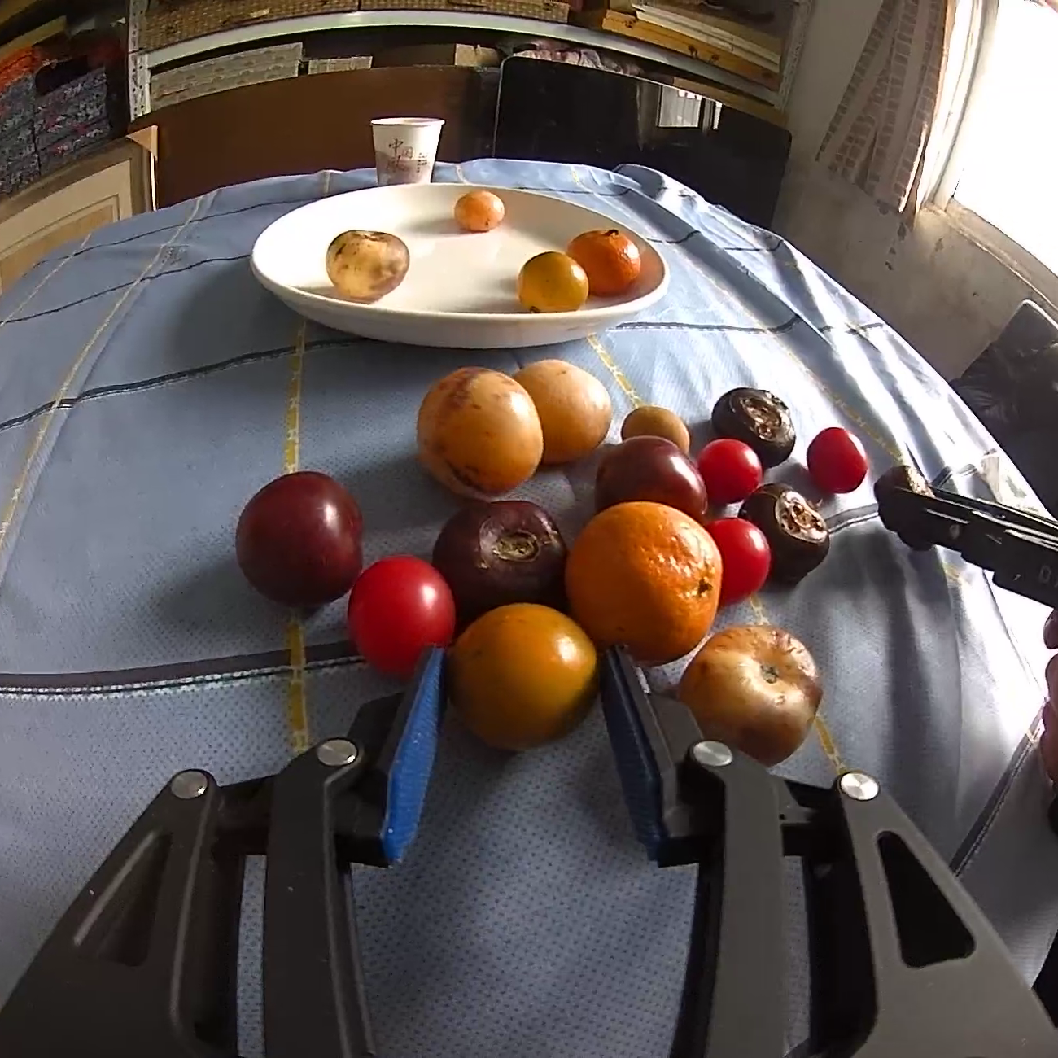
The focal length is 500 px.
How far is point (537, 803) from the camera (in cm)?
11.8
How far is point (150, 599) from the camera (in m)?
0.14
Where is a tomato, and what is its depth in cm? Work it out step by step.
Pixel: (400, 601)
Edge pixels: (357, 647), (442, 578)
Apparent size = √((442 − 357)² + (647 − 578)²) = 109 px
Actual size ≈ 2.9 cm
Depth = focal length × actual size / apparent size = 500 × 2.9 / 109 = 13.3 cm
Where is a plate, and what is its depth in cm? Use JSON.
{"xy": [455, 299], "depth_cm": 26.0}
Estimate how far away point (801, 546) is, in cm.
16.7
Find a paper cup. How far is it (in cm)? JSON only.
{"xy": [405, 145], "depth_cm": 36.6}
